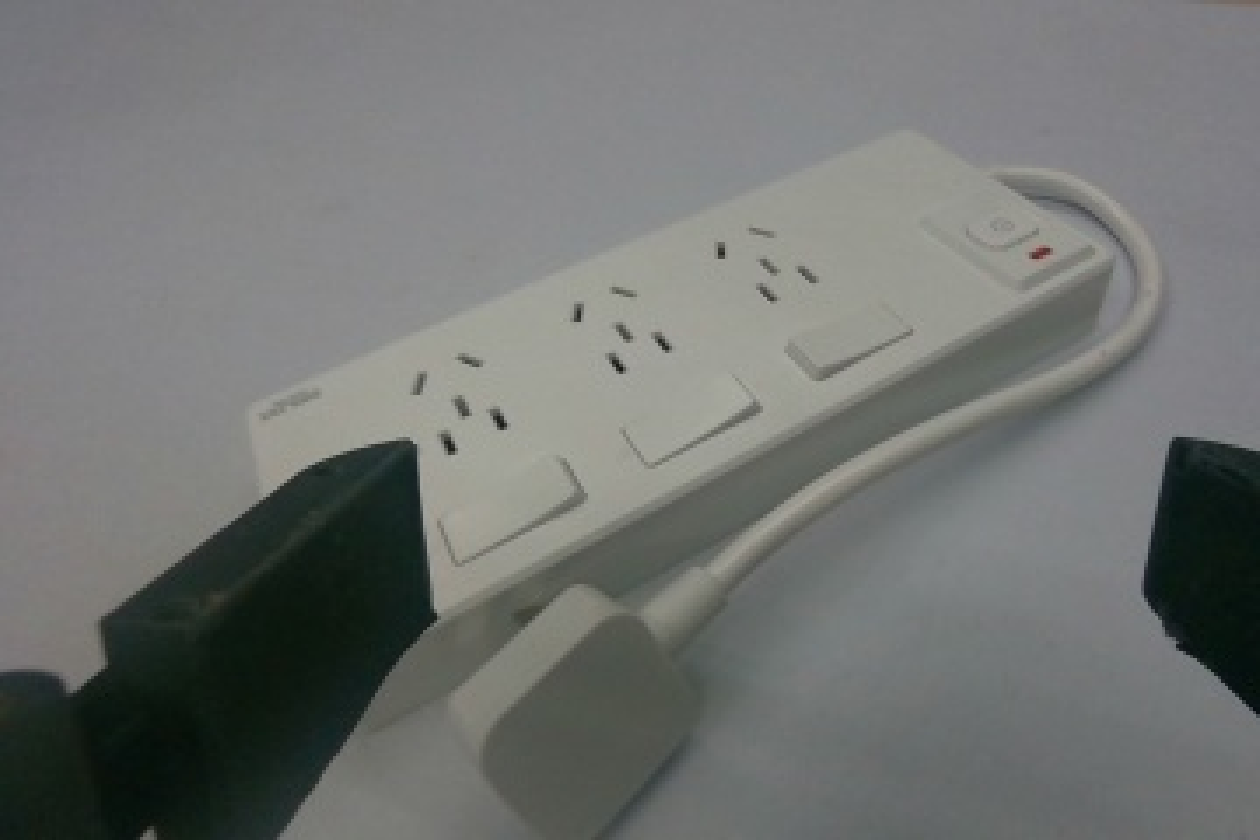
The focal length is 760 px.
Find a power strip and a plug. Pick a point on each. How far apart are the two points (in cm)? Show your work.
Power strip: pixel (624, 407), depth ~ 17.9 cm
Plug: pixel (575, 708), depth ~ 13.1 cm
Difference in the image plane ~ 5.3 cm
Depth difference = 17.9 - 13.1 = 4.8 cm
Distance = sqrt(difference in the image plane**2 + depth difference**2) = sqrt(5.3**2 + 4.8**2) = 7.2 cm
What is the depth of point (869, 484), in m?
0.168
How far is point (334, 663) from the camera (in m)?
0.073
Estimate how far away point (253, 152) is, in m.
0.332
